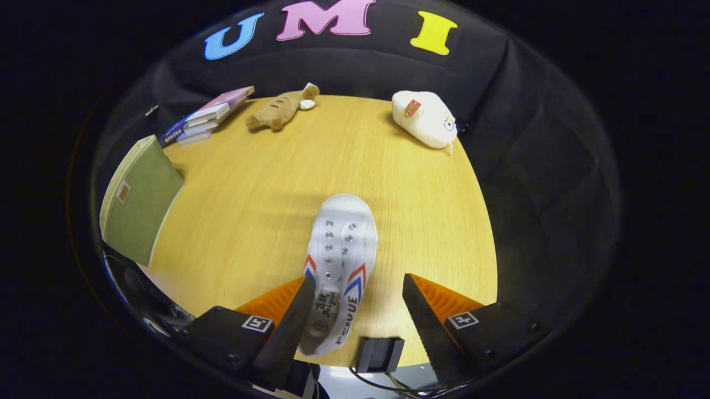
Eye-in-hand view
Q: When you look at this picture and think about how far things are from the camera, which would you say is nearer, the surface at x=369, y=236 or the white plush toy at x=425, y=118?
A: the surface at x=369, y=236
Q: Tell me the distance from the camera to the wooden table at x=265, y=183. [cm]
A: around 30.2 cm
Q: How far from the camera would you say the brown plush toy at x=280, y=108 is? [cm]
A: around 37.9 cm
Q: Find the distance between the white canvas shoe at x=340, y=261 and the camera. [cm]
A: around 18.9 cm
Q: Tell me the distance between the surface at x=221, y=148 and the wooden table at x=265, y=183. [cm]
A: around 24.4 cm
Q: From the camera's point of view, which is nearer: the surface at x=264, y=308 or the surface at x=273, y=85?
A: the surface at x=264, y=308
